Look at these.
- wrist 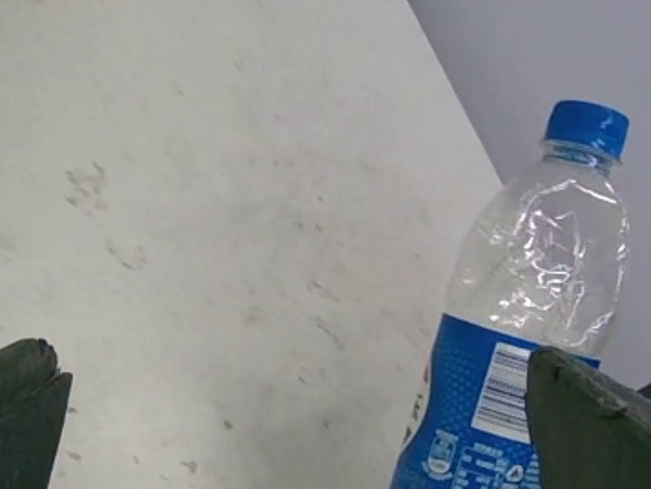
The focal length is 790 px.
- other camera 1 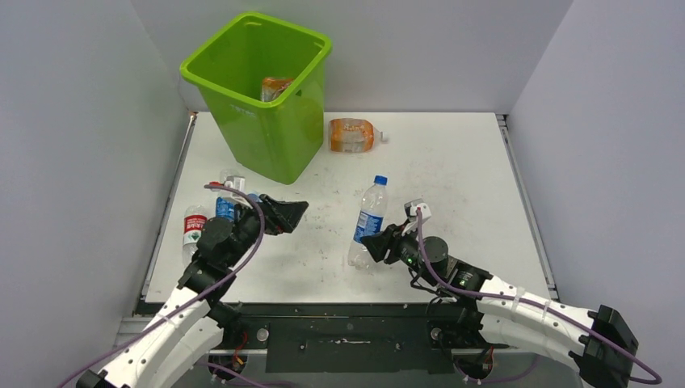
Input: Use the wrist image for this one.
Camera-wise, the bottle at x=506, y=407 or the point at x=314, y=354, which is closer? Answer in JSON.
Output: {"value": "bottle at x=506, y=407"}
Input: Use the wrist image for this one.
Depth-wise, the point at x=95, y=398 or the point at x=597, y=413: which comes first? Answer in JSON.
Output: {"value": "point at x=597, y=413"}
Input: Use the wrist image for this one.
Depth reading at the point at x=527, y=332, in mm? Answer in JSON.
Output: {"value_mm": 288}
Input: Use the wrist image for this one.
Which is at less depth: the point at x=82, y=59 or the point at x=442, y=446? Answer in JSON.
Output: {"value": "point at x=442, y=446"}
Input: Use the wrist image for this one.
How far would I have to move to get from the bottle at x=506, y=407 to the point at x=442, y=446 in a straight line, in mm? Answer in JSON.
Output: {"value_mm": 28}
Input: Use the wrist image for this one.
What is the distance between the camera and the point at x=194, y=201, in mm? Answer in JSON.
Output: {"value_mm": 507}
